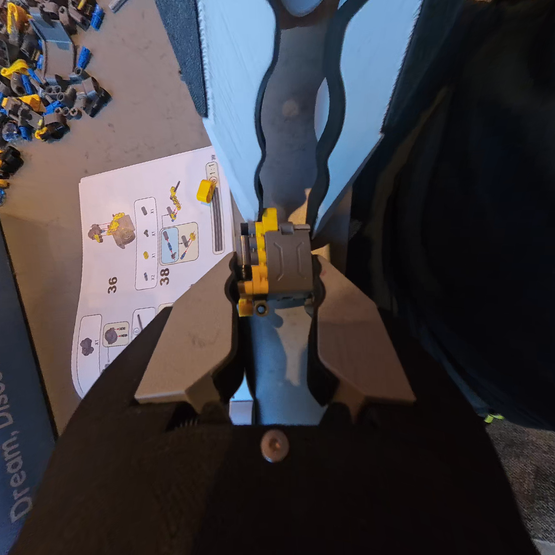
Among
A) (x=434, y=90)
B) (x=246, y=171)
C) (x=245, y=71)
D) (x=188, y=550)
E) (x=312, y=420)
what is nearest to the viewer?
(x=188, y=550)

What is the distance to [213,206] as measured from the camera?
0.174 meters

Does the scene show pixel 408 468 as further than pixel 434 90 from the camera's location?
No

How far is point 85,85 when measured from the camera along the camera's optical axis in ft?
0.627

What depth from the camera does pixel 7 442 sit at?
16.0cm

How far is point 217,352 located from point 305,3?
134 mm

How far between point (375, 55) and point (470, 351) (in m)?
0.198

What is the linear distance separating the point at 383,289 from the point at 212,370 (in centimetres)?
23.6

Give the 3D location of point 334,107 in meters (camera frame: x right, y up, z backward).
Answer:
(0.024, 0.071, -0.100)

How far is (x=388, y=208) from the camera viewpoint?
0.253 metres

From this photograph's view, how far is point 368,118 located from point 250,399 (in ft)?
0.548

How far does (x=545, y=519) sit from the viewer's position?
0.674 metres

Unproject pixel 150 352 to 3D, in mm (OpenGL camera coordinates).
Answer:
(-40, -24, -74)

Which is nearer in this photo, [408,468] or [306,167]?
[408,468]

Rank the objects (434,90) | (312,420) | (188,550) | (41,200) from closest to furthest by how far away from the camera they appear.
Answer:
(188,550), (312,420), (41,200), (434,90)

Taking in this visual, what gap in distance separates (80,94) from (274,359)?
260 millimetres

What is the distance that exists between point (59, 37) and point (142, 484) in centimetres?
31.8

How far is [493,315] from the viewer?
0.495ft

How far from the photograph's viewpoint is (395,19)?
7.7 cm

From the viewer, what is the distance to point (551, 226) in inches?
4.45

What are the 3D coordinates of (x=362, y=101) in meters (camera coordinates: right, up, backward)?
(0.033, 0.067, -0.092)

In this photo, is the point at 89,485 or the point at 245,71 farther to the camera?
the point at 245,71

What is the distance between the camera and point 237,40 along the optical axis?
3.11 inches
